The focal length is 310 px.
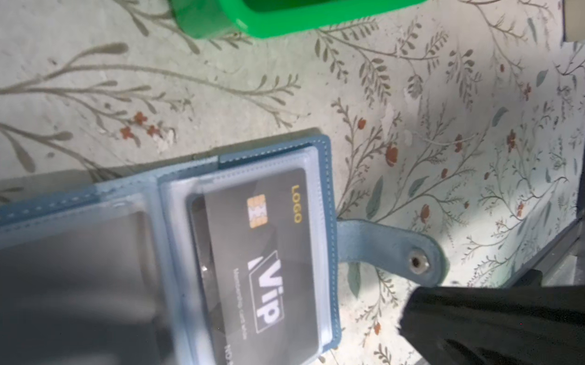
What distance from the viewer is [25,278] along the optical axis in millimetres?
70

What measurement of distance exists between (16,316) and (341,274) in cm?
14.3

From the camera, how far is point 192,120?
109mm

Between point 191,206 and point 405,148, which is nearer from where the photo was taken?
point 191,206

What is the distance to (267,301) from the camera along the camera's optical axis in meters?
0.126

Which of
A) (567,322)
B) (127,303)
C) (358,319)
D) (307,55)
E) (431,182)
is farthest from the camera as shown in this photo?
(431,182)

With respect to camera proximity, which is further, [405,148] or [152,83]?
[405,148]

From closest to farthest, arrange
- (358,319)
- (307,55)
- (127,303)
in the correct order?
1. (127,303)
2. (307,55)
3. (358,319)

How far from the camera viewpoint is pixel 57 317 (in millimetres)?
75

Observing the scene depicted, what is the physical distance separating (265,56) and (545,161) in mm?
377

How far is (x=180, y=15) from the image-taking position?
0.097m

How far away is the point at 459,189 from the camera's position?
0.845 feet

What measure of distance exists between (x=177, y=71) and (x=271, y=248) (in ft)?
0.230

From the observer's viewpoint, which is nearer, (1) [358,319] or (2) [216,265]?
(2) [216,265]

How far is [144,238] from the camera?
0.297 feet

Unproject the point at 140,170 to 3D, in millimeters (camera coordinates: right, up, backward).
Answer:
(-50, 4, -98)

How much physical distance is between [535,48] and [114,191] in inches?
14.63

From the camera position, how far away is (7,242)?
0.223ft

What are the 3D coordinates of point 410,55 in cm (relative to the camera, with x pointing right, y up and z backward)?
(6.4, 6.6, -19.8)

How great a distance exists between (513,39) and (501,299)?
0.777ft

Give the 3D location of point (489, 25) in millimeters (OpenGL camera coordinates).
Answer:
(135, 102, -261)

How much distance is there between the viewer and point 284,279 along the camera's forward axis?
0.131 m

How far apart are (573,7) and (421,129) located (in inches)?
10.15
